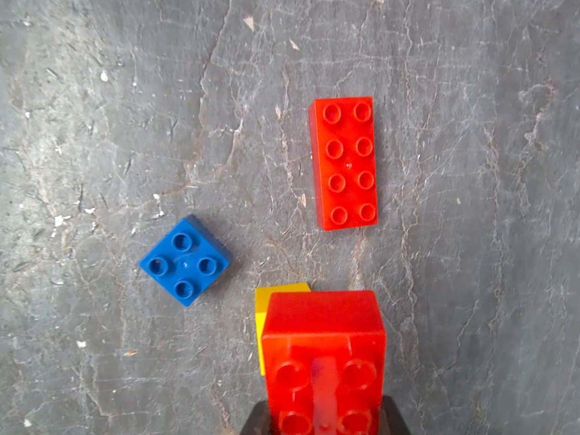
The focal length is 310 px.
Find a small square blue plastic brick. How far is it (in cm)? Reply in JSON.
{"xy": [187, 259], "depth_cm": 15.6}
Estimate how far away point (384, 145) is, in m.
0.186
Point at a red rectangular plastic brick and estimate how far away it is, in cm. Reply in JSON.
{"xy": [342, 117], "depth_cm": 15.7}
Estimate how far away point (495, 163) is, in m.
0.204
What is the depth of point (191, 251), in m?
0.156
